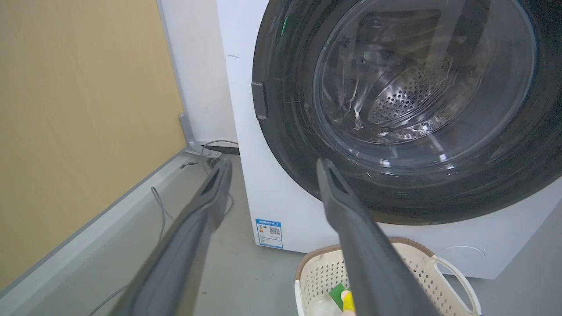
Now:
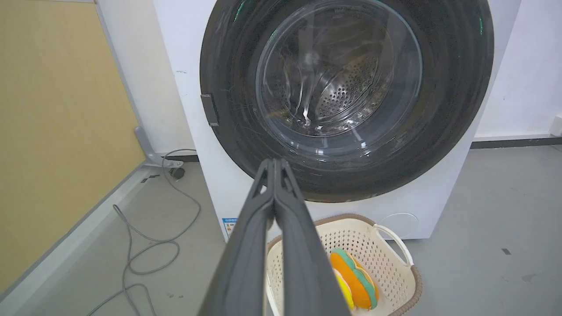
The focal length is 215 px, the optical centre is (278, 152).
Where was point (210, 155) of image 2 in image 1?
[253, 149]
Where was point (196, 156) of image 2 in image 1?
[236, 149]
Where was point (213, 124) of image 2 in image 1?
[261, 117]
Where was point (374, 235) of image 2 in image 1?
[431, 267]
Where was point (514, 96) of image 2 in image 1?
out of view
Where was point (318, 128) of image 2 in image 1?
[378, 133]
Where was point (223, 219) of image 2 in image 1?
[256, 220]
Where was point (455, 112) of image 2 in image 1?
out of view
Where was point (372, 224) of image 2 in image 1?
[430, 254]
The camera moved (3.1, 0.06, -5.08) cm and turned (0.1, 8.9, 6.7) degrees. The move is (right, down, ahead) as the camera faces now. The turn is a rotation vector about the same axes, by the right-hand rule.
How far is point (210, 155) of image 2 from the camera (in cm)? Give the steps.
Match in image 1: (253, 149)
Lens distortion: small
Corrected for the turn = (253, 149) rotated by (-0.1, -8.9, -6.7) degrees = (218, 154)
Disparity in x = 218 - 210 = 8 px, too small to triangulate
Depth by eye ≈ 49.6 cm
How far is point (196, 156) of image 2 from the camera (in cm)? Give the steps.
Match in image 1: (236, 149)
Lens distortion: small
Corrected for the turn = (236, 149) rotated by (-0.1, -8.9, -6.7) degrees = (200, 156)
Disparity in x = 200 - 196 = 4 px, too small to triangulate
Depth by eye ≈ 113.5 cm
